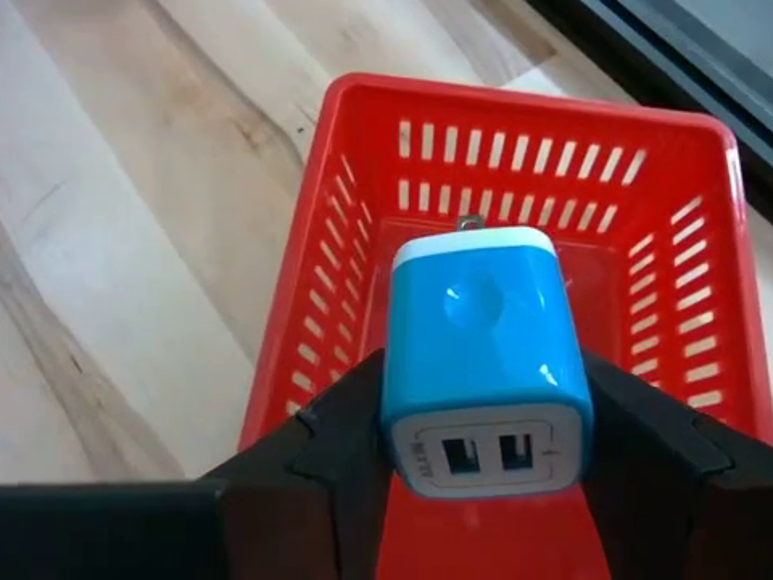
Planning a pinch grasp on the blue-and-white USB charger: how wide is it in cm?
3 centimetres.

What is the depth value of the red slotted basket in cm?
17 centimetres.

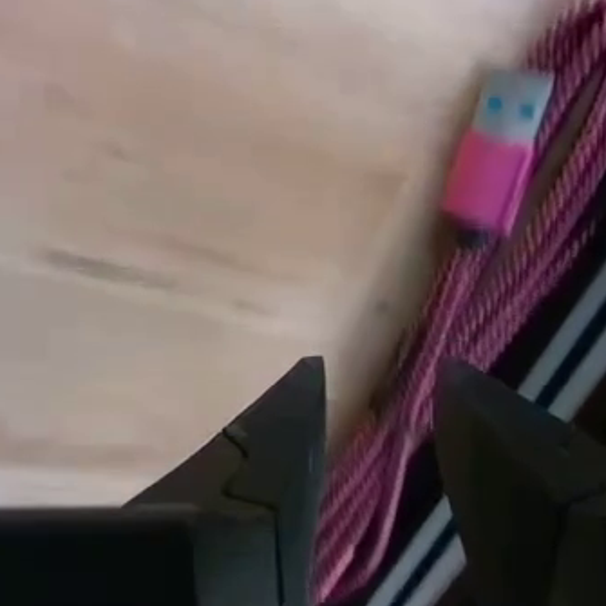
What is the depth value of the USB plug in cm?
12 centimetres.

